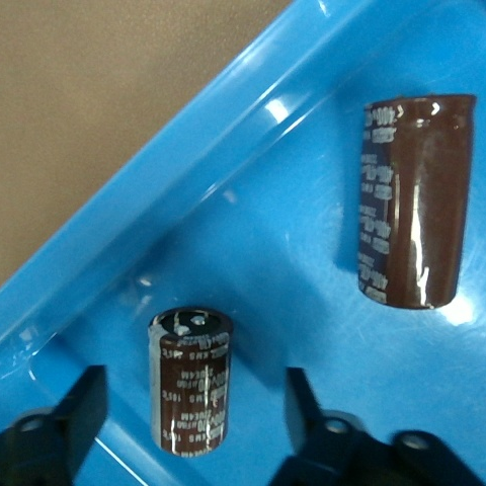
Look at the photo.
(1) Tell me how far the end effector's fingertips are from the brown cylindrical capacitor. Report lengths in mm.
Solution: Looks like 40 mm.
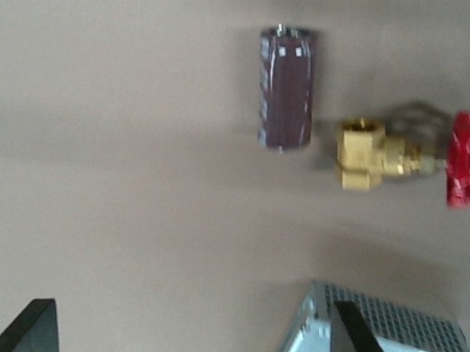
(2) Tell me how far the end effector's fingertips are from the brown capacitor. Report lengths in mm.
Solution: Looks like 129 mm.
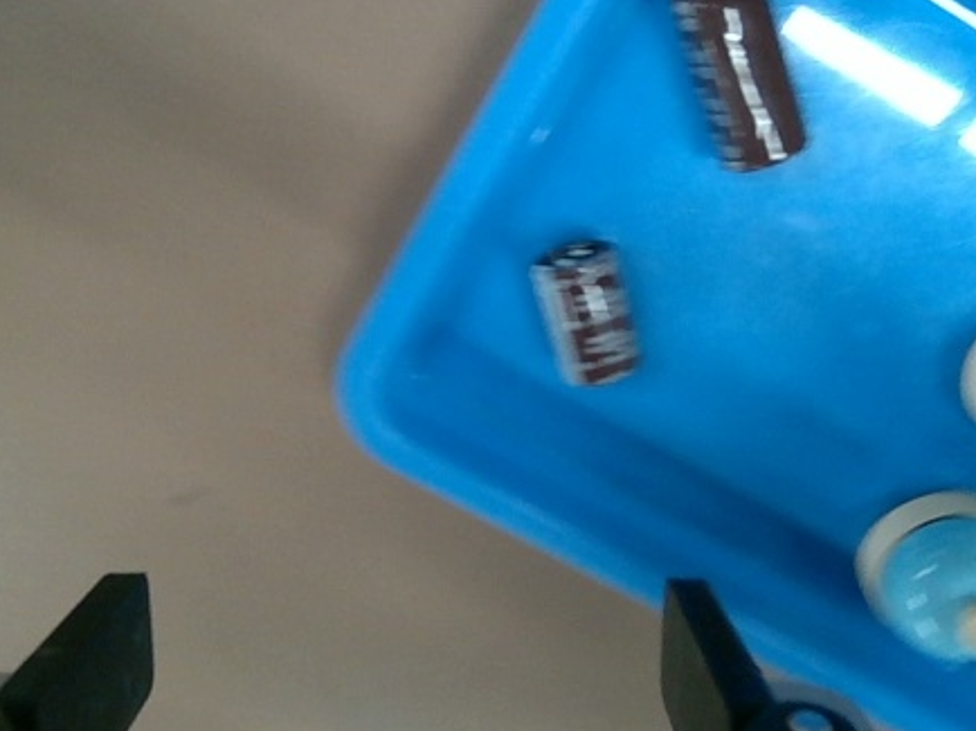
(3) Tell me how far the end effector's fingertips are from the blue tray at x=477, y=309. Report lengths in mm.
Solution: Looks like 182 mm.
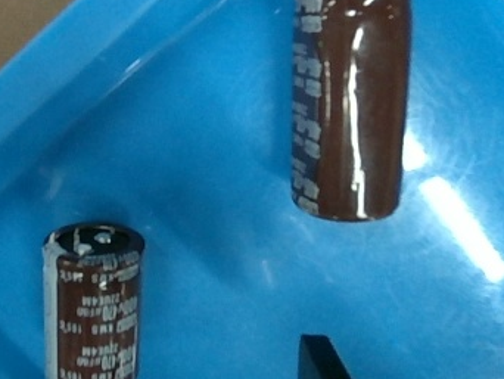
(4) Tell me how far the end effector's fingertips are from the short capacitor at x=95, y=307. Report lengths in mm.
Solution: Looks like 22 mm.
